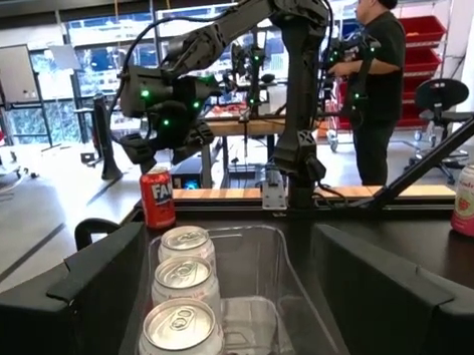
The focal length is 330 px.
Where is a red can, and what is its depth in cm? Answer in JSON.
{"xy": [155, 182], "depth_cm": 65.9}
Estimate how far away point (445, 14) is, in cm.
365.9
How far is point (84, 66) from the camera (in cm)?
451.2
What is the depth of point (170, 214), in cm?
69.9
